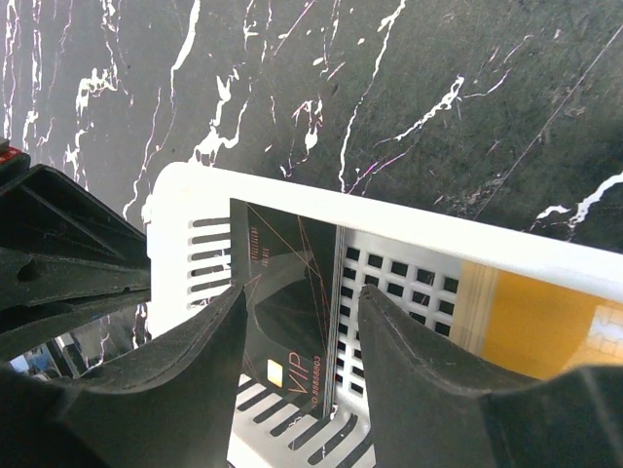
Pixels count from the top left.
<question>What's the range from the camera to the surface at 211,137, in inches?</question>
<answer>8.0 in</answer>
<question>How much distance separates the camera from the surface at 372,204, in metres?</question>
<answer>0.103 m</answer>
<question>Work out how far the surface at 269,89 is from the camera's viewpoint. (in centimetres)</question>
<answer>17.6 cm</answer>
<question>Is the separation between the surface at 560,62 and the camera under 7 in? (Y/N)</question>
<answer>Y</answer>
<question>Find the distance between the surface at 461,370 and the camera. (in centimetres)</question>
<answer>7.5 cm</answer>
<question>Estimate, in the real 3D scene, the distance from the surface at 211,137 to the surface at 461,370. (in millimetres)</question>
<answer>165 mm</answer>
